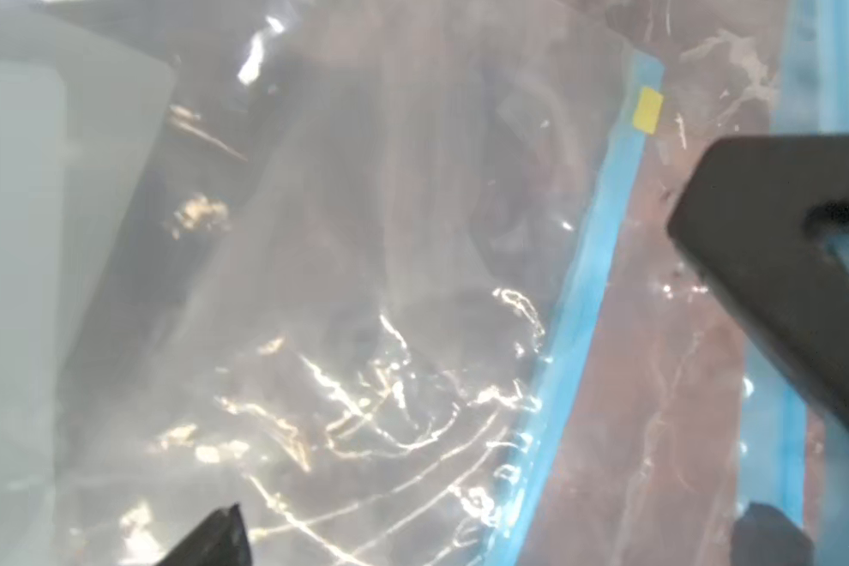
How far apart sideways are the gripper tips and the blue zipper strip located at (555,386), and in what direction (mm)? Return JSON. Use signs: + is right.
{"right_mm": 22}
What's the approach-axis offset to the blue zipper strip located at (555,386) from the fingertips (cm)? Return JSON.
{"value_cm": 8.8}
